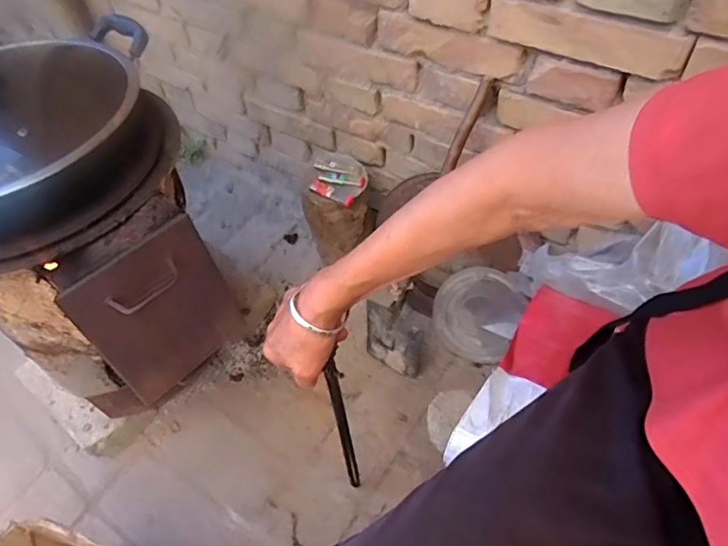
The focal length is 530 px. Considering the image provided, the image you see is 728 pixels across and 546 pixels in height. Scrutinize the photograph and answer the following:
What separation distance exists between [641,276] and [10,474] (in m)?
1.002

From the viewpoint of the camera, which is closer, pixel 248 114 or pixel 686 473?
pixel 686 473

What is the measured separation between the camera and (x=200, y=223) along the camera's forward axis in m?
1.230

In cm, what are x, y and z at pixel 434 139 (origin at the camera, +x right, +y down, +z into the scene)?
(11.5, -22.1, 86.7)

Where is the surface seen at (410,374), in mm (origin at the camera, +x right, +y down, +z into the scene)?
(82, 180, 930)

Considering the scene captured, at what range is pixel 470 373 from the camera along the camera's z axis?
94.4 centimetres

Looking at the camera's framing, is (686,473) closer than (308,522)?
Yes

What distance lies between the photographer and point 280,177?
120.9 cm

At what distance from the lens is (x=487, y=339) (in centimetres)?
94.5

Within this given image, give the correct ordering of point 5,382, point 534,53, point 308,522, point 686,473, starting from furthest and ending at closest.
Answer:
point 5,382 > point 308,522 > point 534,53 > point 686,473

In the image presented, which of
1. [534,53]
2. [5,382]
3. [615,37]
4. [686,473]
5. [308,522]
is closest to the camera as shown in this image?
[686,473]

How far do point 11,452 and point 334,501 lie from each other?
0.559m

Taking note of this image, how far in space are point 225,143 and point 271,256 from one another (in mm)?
327

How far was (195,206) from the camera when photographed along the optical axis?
49.65 inches

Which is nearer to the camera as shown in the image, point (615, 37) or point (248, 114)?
point (615, 37)

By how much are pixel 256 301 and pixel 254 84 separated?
42.7 centimetres

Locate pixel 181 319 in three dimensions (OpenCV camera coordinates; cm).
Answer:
(-23.1, 5.8, 65.8)

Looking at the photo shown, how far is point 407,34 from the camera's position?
2.470ft

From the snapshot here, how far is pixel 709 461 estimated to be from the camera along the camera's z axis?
35.9 cm

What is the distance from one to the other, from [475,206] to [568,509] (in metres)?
0.227

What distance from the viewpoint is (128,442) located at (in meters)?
0.871

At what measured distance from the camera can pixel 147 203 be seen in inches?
25.02

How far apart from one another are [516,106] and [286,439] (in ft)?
2.093
